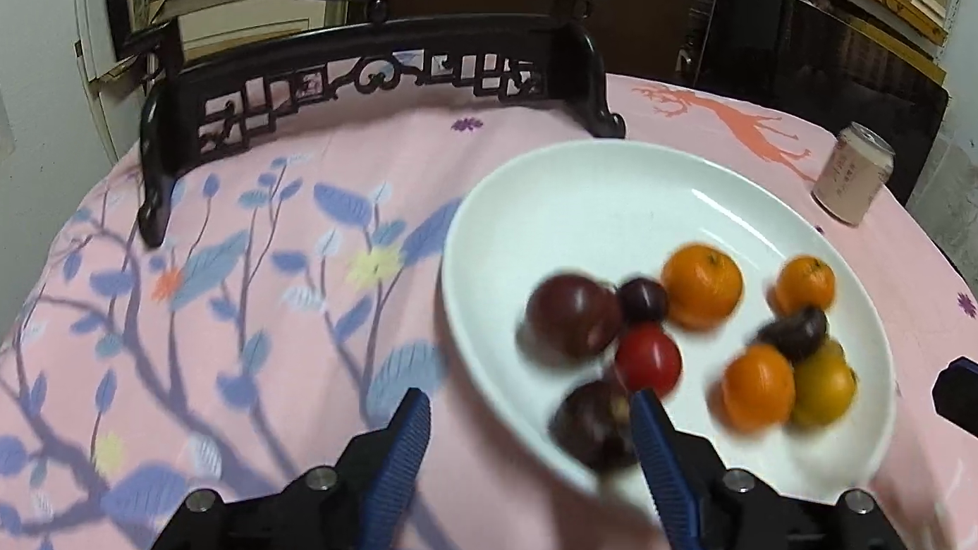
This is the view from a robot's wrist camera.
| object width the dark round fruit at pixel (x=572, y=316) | 1.5 inches |
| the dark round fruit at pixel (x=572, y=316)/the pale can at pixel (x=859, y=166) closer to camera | the dark round fruit |
